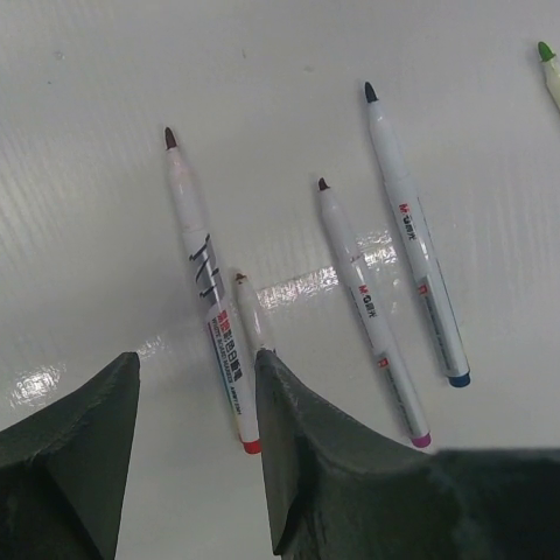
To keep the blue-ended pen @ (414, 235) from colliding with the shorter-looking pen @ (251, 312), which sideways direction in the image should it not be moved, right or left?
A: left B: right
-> A: left
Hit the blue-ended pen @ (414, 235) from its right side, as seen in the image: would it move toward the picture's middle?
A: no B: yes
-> B: yes
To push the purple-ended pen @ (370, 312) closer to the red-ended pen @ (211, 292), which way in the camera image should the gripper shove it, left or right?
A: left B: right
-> A: left
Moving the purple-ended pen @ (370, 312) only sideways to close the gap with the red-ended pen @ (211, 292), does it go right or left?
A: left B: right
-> A: left
